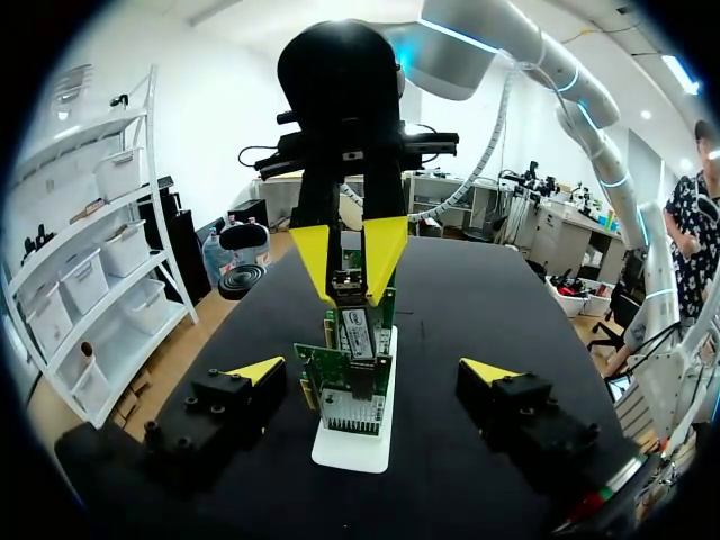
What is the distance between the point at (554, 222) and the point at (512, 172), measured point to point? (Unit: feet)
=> 3.2 feet
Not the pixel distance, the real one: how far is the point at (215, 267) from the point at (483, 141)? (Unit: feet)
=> 10.4 feet
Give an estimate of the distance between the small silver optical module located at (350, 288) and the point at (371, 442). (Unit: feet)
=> 0.7 feet
